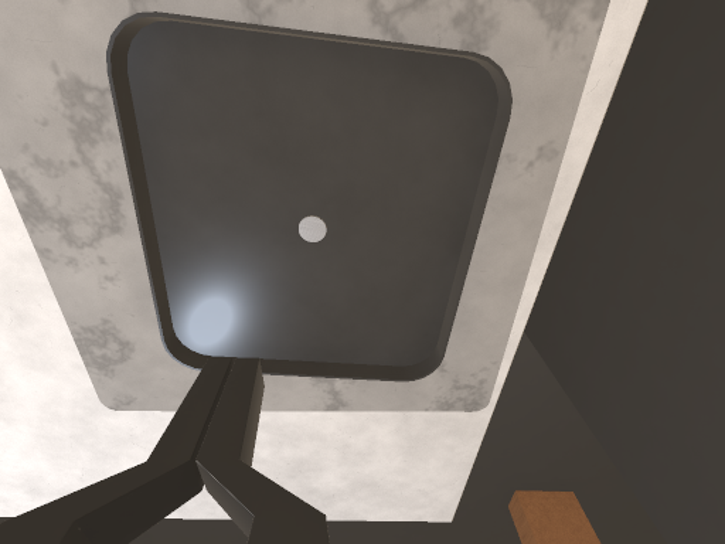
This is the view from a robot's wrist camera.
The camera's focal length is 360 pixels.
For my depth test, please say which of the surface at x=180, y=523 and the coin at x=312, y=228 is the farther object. The surface at x=180, y=523
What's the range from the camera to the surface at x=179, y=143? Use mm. Roughly 250 mm
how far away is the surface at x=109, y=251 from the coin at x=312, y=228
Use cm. Roughly 16.4 cm
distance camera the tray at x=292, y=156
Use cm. Roughly 25.7 cm
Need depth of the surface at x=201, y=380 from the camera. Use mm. Roughly 75 mm
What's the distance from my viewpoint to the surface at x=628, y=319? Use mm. Roughly 608 mm
